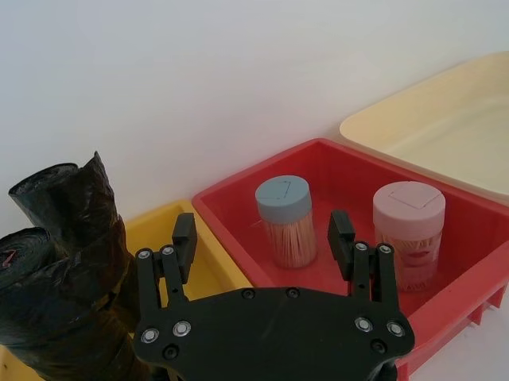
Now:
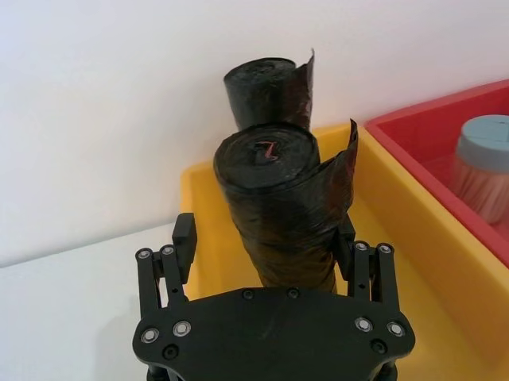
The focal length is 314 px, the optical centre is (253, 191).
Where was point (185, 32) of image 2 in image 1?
out of view
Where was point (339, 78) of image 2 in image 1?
[153, 166]
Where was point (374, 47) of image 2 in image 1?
[177, 137]
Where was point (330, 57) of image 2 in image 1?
[138, 151]
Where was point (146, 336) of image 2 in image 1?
on the gripper
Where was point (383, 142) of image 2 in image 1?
[202, 214]
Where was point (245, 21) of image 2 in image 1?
[40, 134]
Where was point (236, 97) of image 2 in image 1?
[21, 205]
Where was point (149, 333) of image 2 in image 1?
on the gripper
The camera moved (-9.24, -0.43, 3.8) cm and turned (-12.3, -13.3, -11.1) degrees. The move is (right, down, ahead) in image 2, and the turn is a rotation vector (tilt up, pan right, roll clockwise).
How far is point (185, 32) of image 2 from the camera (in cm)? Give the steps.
In image 1: out of view, so can't triangulate
Depth by eye ≈ 22.8 cm
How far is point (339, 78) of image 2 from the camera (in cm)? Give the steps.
In image 1: (153, 166)
Lens distortion: small
With the camera's turn undone = (153, 166) rotated by (12.3, 13.3, 11.1) degrees = (239, 87)
Disparity in x = 239 − 339 = -100 px
Pixels from centre = 239 − 253 = -14 px
Depth = (focal length × move right − pixels from centre × move ahead) / disparity = (314 × (-9.24) − (-14) × 3.8) / (-100) = (-2901.36 − (-53.2)) / (-100) = -2848.16 / (-100) = 28.5 cm
